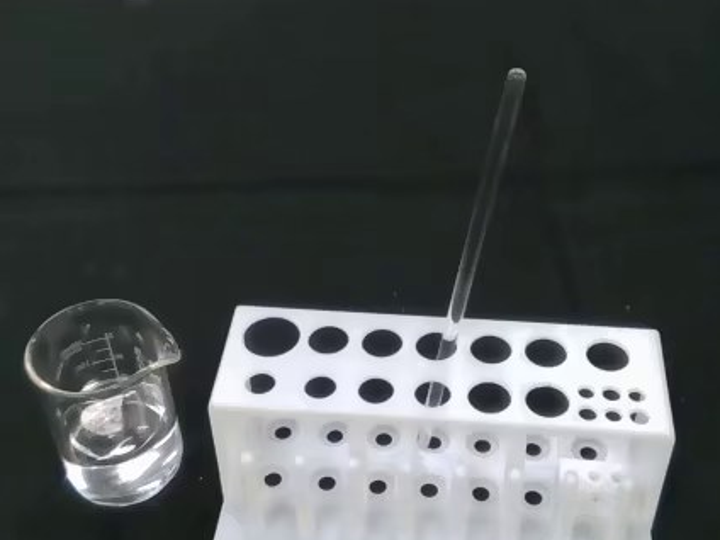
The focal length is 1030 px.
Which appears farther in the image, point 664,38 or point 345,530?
point 664,38

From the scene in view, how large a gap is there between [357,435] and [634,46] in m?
0.549

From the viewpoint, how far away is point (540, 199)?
2.527 ft

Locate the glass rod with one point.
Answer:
[478,221]

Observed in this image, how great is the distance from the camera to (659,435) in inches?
19.65

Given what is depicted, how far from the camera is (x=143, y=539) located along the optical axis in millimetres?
568

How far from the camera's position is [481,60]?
2.989 feet

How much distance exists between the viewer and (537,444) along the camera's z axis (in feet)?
1.711

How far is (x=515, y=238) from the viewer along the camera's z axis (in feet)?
2.421

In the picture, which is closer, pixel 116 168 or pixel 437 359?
pixel 437 359

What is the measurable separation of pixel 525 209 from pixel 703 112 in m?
0.201

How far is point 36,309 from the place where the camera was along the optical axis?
695mm

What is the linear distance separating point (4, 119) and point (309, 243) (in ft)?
0.977

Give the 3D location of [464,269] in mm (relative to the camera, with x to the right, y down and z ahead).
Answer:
(52, 0, 510)

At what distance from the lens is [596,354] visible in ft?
1.811

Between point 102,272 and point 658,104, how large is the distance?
46.8 cm

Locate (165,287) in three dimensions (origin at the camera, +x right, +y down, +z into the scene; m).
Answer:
(-0.132, 0.012, 0.708)

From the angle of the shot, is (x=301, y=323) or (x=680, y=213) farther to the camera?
(x=680, y=213)
